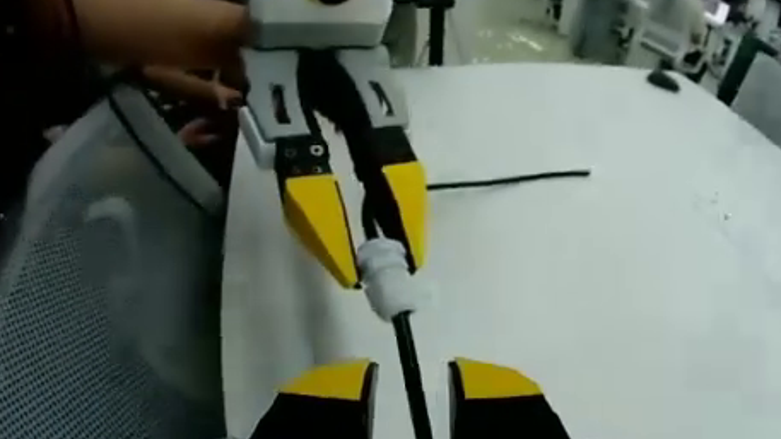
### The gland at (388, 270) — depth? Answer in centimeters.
13.8

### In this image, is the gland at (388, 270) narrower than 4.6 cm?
yep

